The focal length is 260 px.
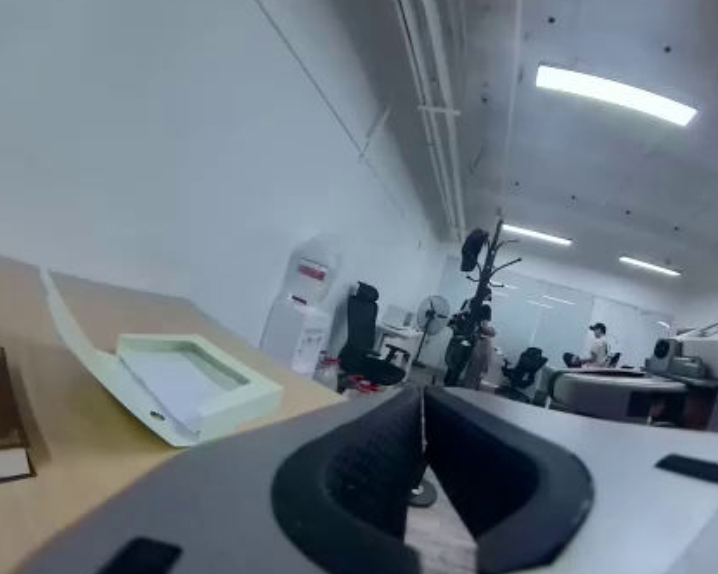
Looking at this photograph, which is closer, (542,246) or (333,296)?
(333,296)

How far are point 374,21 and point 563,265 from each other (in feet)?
16.002

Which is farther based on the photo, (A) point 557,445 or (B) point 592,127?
(B) point 592,127

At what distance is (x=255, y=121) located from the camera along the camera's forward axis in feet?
3.842

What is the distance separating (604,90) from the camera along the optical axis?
0.943m

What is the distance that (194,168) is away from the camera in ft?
3.370

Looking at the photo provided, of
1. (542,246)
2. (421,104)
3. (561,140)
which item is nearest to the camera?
(421,104)

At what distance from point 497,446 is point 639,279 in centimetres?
615.5

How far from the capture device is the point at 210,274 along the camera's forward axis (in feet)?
4.240

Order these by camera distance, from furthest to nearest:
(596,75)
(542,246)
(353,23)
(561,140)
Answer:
1. (542,246)
2. (561,140)
3. (353,23)
4. (596,75)

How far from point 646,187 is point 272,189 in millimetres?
4748

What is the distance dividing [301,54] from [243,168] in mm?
758

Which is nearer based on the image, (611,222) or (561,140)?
(561,140)

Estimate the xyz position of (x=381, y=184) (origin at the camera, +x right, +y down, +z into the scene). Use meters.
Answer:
(0.205, -1.042, 2.507)

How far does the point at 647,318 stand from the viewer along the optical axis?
3.140 metres

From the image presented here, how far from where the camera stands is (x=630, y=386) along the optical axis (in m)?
0.119

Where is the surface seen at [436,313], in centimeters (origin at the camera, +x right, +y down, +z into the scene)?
(148.2, 54.2, 488.3)

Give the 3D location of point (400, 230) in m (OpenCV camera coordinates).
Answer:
(0.532, -0.736, 3.325)

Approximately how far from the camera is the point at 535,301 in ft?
13.460

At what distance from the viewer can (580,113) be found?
186.8cm

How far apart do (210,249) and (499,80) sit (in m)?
3.251

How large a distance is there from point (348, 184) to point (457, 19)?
5.246 ft

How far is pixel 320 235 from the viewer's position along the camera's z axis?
5.713 ft
